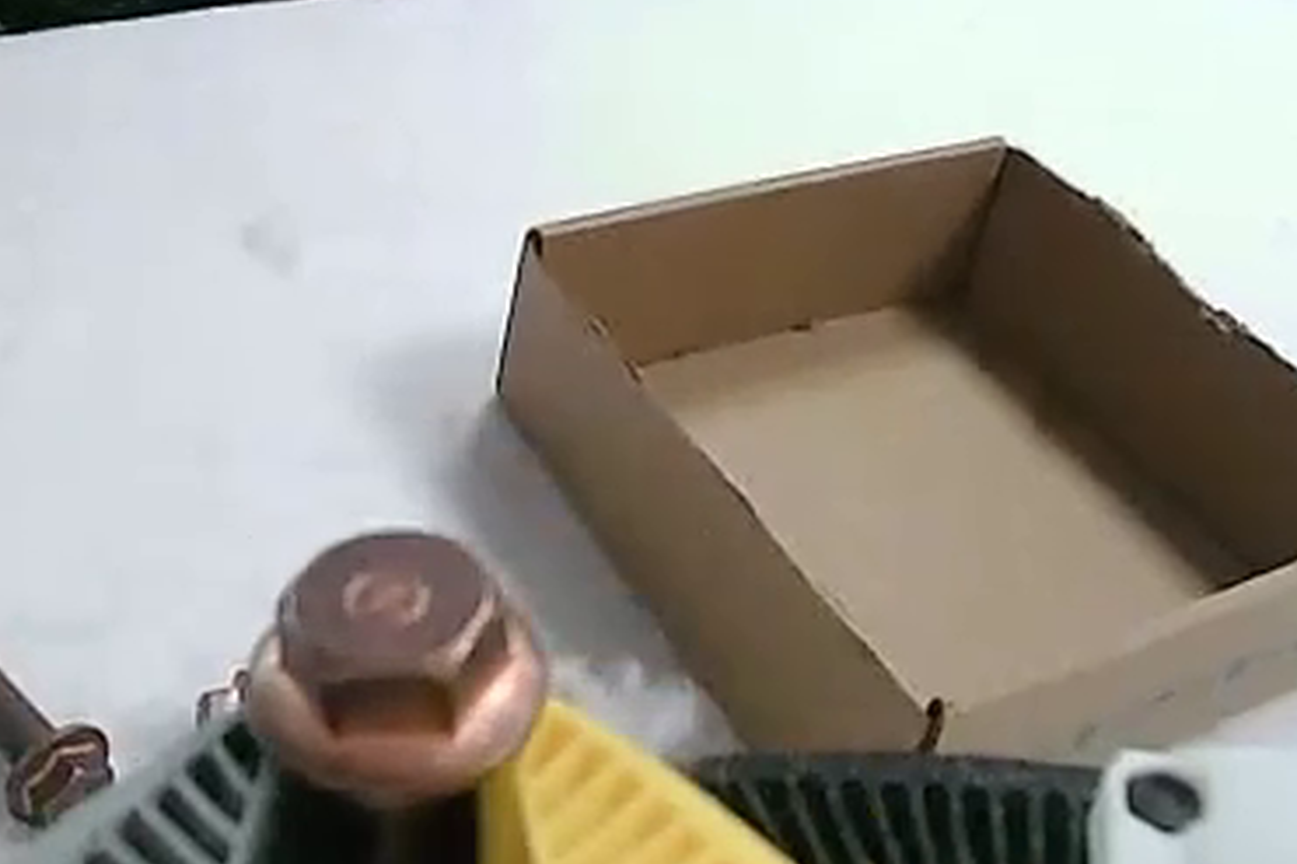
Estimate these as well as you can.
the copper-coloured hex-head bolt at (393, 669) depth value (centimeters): 9.9
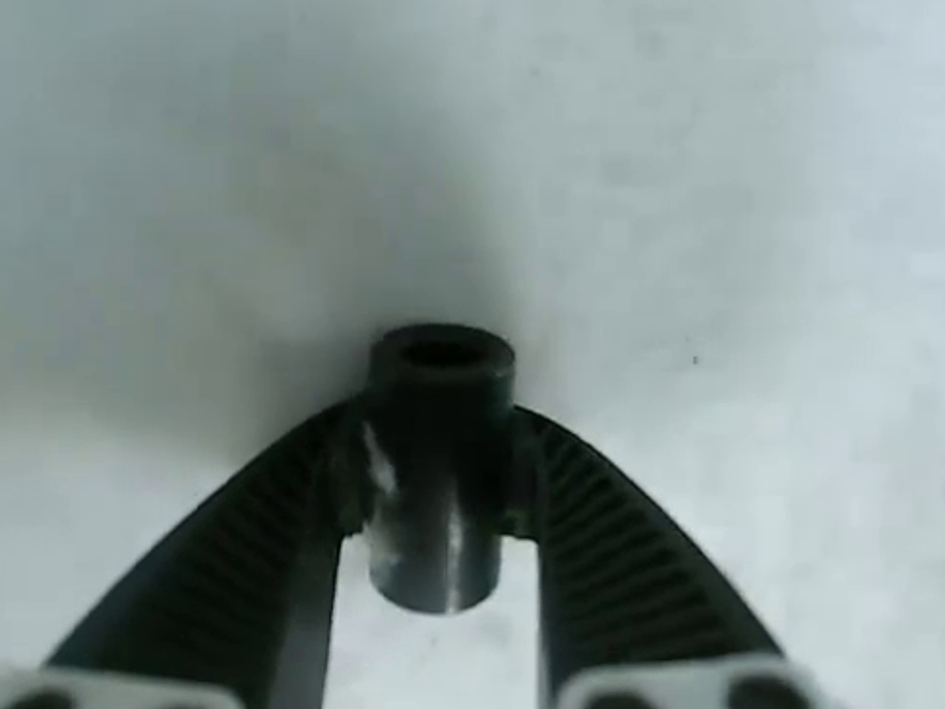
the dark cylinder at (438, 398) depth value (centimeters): 9.8
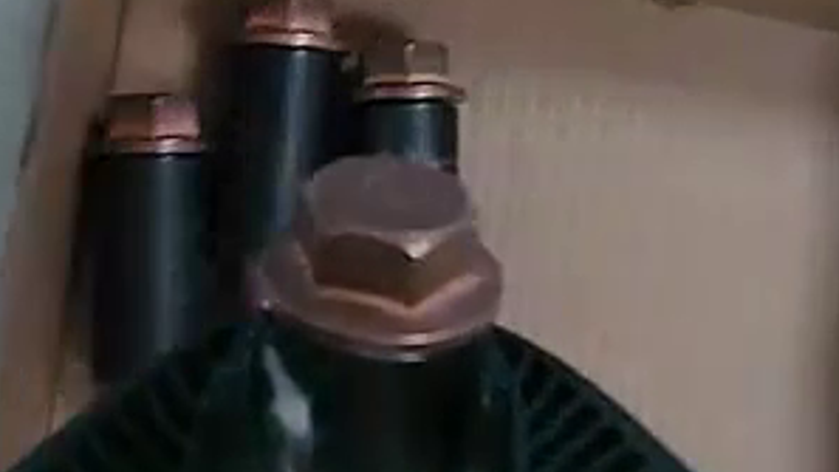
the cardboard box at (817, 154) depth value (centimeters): 22.6
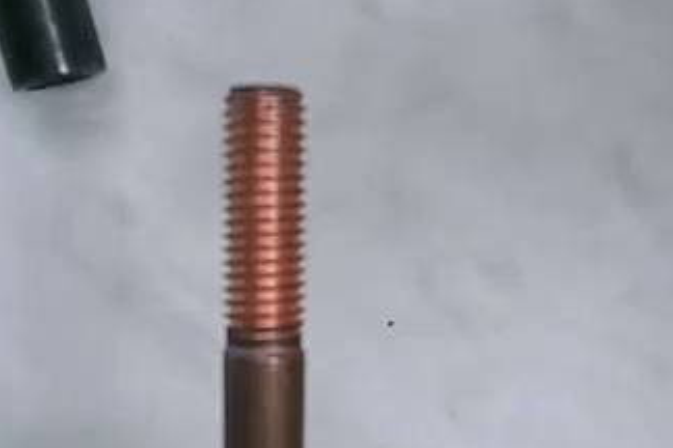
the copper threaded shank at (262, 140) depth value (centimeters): 11.1
